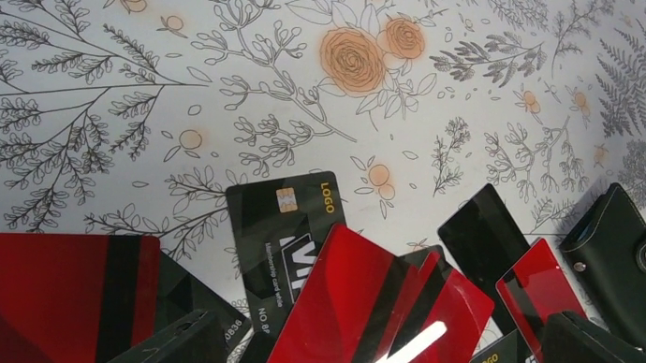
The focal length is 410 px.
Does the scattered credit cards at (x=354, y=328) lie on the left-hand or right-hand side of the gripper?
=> left
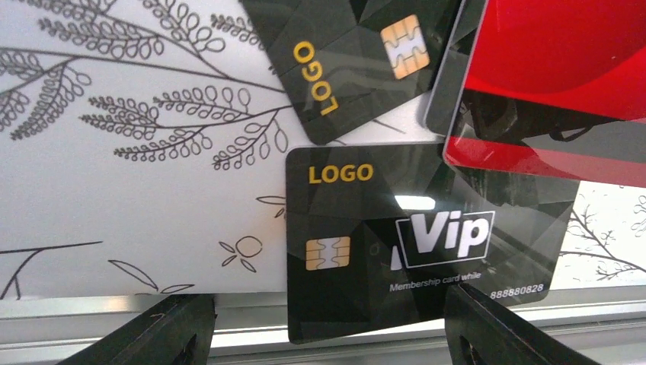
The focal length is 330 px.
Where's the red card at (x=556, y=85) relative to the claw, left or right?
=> right
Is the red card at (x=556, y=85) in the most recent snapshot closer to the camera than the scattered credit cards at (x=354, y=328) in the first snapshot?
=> yes
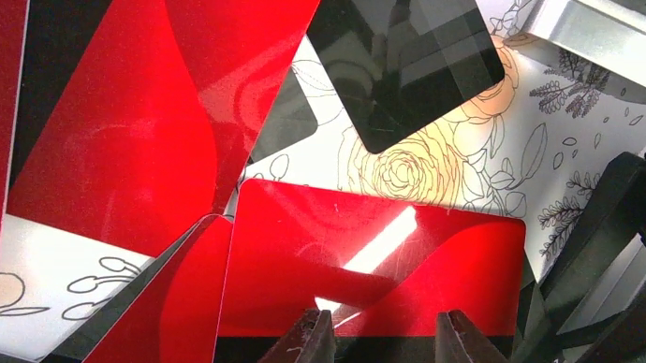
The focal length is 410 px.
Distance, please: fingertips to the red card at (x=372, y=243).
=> 22 millimetres
